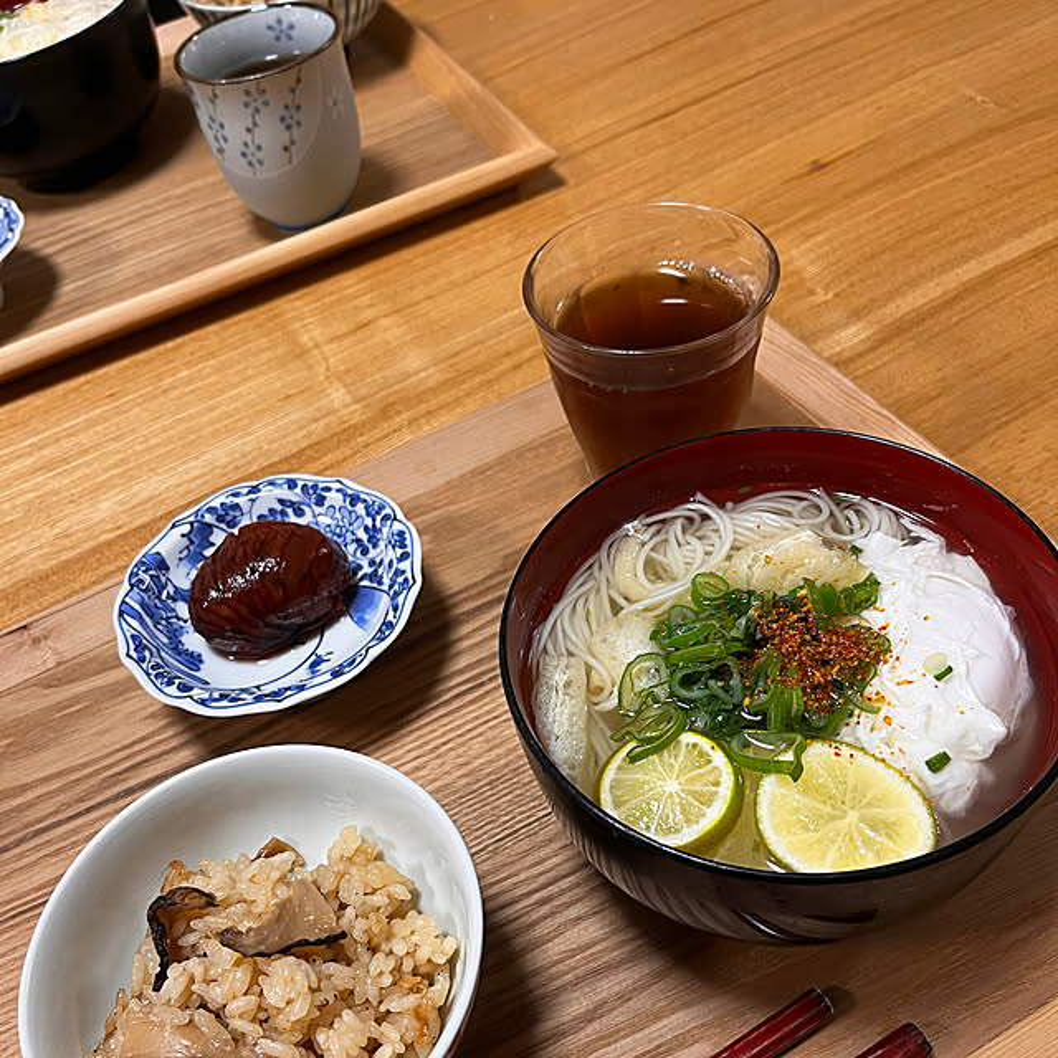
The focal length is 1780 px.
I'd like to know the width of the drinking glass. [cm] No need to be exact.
around 8 cm
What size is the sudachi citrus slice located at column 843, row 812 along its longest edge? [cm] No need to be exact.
around 4 cm
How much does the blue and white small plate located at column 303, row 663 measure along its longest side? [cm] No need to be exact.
around 10 cm
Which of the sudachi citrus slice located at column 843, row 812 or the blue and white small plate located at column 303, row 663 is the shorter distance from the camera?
the sudachi citrus slice
